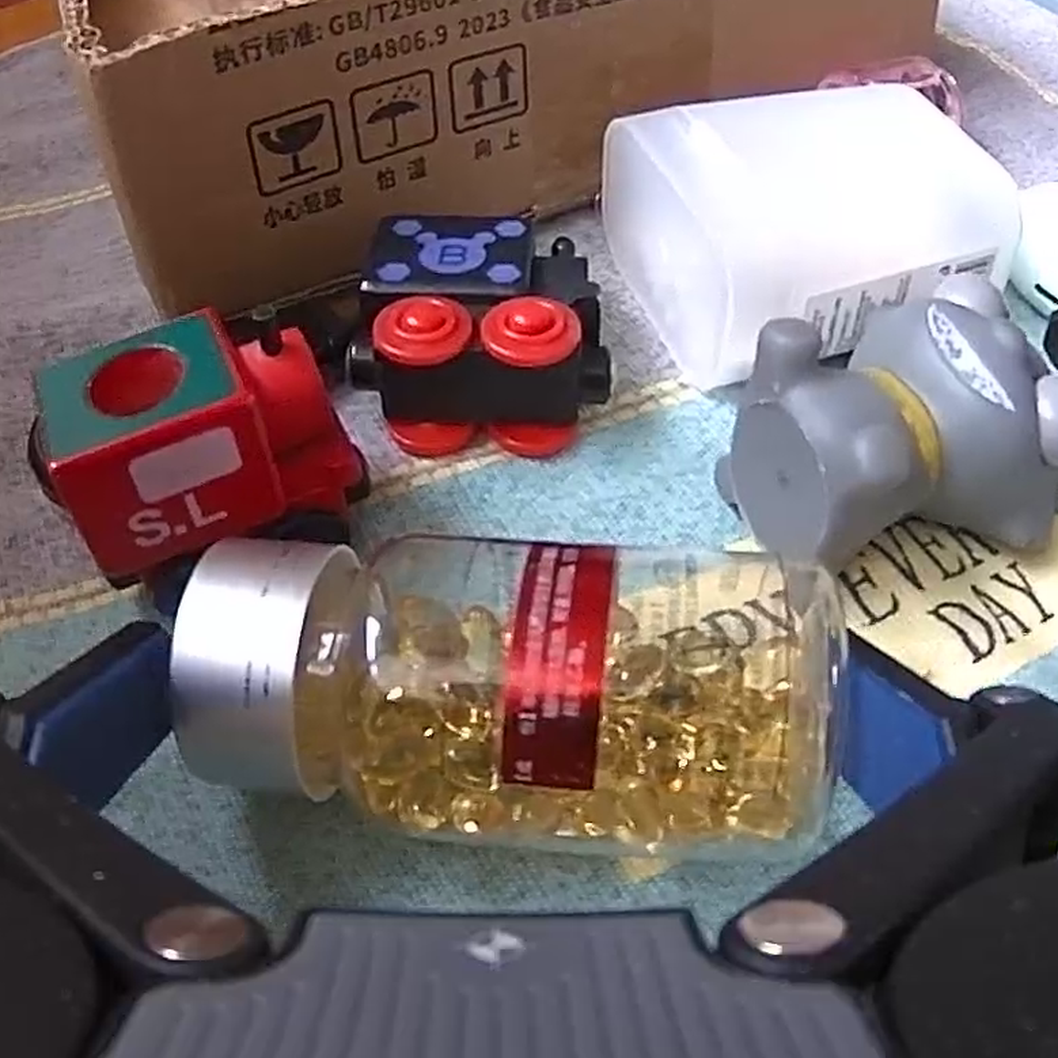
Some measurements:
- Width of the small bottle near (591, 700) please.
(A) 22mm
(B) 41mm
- B
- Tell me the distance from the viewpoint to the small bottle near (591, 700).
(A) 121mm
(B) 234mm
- A
